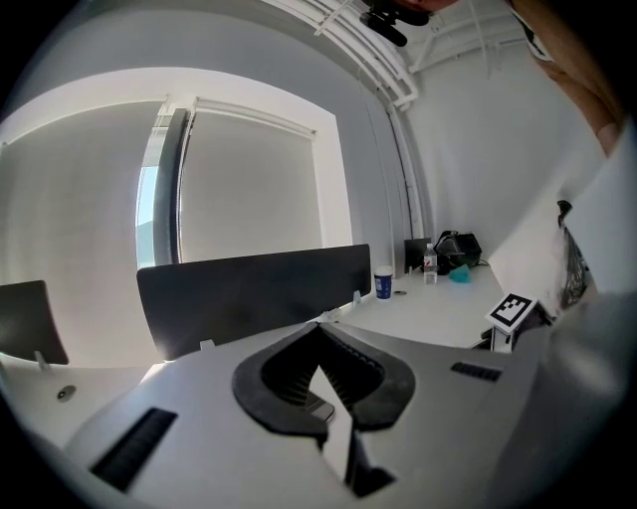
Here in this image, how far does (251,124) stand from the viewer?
1.974ft

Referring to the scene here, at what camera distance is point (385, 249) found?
1.025 metres

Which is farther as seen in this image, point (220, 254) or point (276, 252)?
point (276, 252)

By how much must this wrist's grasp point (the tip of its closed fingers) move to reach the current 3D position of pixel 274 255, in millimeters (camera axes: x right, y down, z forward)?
(-130, -42, 294)

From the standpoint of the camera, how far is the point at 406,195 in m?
1.431

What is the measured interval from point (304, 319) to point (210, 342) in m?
0.281

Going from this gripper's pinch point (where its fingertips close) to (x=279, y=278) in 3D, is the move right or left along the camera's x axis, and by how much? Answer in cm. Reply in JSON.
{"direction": "left", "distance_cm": 11.9}

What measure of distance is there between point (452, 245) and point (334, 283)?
1.035m

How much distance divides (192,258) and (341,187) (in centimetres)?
75.9

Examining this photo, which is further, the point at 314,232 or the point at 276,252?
the point at 314,232

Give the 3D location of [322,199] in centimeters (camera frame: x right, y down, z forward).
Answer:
(2.7, -31.4, 86.2)

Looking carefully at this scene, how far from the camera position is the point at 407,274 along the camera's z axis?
1.034 metres

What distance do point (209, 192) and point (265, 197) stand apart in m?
0.252

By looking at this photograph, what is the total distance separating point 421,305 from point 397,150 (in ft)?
5.734

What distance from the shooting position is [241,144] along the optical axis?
58.3 cm

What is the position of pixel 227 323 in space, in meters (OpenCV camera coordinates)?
(-0.230, 0.182, 0.324)

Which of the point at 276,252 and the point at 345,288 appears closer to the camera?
the point at 345,288

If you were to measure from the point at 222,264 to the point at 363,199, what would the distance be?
814mm

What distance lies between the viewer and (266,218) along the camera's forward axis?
2.232 feet

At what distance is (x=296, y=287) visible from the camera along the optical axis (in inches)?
17.58

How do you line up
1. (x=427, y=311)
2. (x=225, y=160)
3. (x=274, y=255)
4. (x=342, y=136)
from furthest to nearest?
(x=342, y=136)
(x=225, y=160)
(x=427, y=311)
(x=274, y=255)

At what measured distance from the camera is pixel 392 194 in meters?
1.164

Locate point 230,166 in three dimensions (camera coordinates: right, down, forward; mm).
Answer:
(-395, -385, 564)

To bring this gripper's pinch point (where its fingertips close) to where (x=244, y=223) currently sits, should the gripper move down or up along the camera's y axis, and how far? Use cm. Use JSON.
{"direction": "up", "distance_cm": 18.0}

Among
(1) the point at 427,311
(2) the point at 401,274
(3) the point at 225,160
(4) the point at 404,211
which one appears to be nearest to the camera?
(1) the point at 427,311

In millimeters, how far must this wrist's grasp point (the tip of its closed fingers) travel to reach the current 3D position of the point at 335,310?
457

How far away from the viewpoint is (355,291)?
618 millimetres
